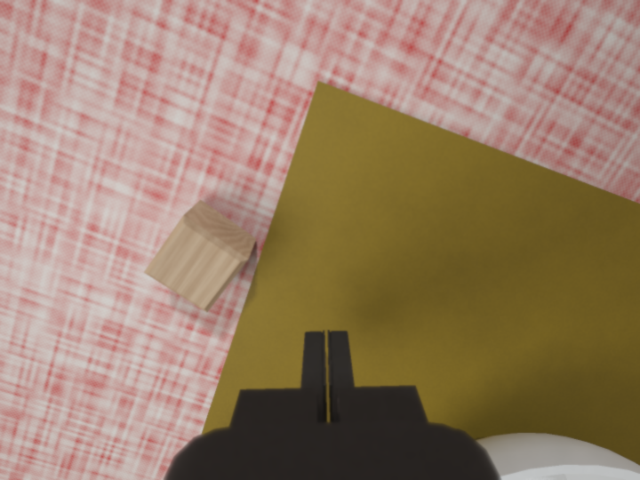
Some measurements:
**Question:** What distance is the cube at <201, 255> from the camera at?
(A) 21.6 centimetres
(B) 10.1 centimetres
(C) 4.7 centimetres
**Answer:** (B)

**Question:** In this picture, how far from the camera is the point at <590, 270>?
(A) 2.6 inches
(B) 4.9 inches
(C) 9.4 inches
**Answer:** (B)

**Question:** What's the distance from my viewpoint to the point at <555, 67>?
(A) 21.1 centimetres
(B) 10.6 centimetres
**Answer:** (B)

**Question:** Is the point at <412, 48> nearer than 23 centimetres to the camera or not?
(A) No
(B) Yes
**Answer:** (B)

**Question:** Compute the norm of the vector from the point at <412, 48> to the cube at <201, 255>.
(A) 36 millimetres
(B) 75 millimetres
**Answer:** (B)

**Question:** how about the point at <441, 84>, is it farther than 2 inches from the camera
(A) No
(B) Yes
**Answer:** (B)

